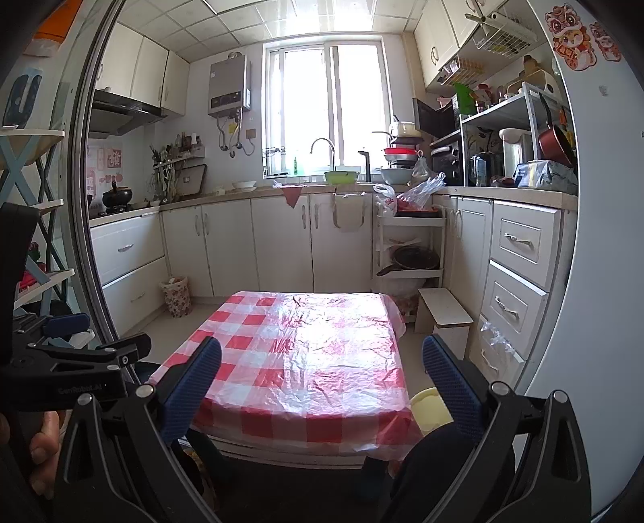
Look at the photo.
camera range to the spot at (264, 281): 1.60 m.
est. distance the spot at (351, 392) to the spot at (264, 281): 1.30 m.
viewer distance to the spot at (321, 60): 1.65 m.
measured depth of the spot at (351, 392): 0.38 m.
